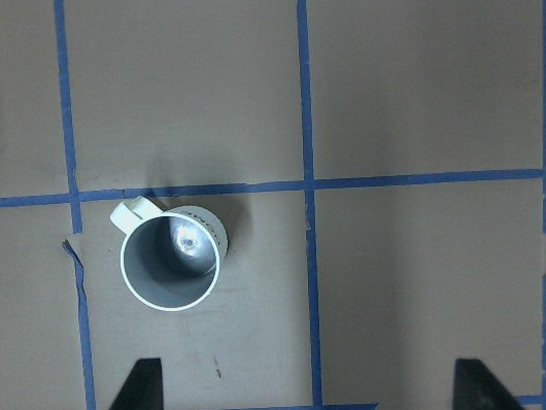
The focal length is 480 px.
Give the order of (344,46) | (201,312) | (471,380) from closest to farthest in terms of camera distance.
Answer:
1. (471,380)
2. (344,46)
3. (201,312)

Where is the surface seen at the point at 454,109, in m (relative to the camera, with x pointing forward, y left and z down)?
(0.477, -0.182, -0.096)

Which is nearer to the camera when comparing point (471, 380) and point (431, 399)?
point (471, 380)

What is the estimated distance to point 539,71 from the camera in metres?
0.472

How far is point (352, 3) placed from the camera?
1.532ft

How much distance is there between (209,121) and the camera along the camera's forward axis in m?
0.480

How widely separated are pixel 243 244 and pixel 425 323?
0.681 feet

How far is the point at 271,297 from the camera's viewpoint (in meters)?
0.499

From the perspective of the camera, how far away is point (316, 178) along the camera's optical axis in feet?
1.593

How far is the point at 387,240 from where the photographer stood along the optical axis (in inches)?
19.36

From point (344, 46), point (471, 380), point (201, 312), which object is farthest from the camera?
point (201, 312)

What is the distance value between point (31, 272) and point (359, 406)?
373 millimetres

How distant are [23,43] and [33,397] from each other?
371mm

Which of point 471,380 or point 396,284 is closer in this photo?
point 471,380

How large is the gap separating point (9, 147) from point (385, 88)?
1.269ft

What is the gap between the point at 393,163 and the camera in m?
0.483

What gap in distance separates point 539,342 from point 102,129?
0.504 m

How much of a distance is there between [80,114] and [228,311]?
9.93 inches

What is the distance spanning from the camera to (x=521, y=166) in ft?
1.583

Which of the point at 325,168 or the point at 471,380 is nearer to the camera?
the point at 471,380

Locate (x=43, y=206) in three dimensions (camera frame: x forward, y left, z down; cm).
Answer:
(49.0, 23.7, 0.2)

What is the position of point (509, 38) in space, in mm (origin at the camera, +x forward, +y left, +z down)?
(469, -234, -165)

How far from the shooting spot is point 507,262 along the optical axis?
0.493 m
